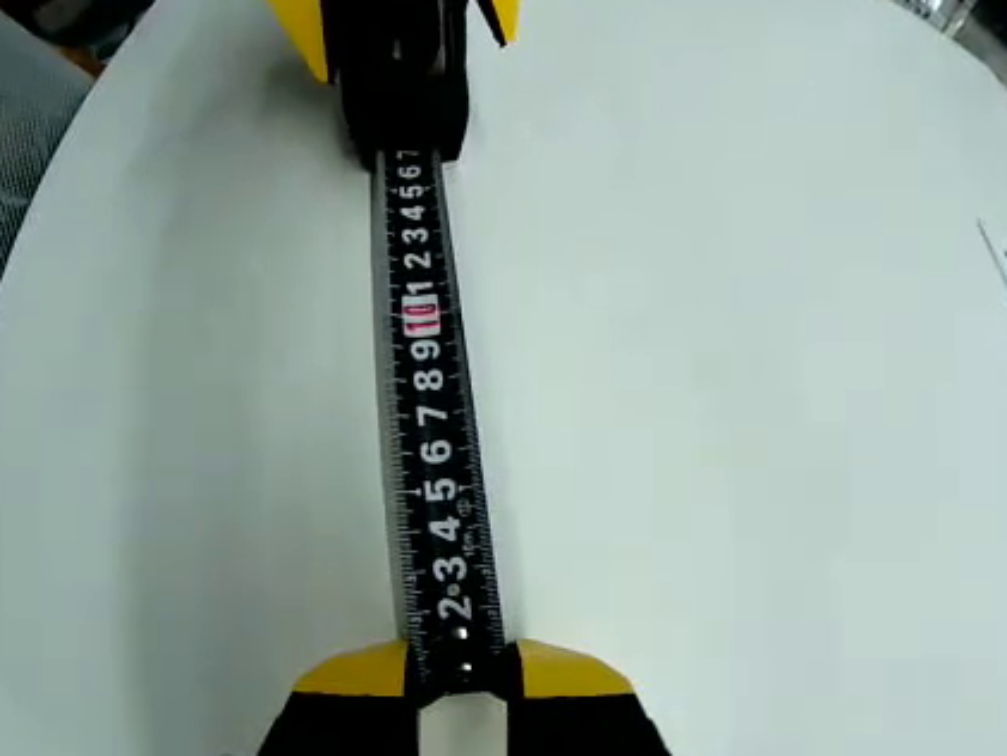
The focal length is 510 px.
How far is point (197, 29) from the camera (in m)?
0.22
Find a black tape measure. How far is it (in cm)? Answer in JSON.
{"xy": [438, 498], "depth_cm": 12.6}
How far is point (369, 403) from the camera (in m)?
0.15
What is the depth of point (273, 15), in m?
0.22
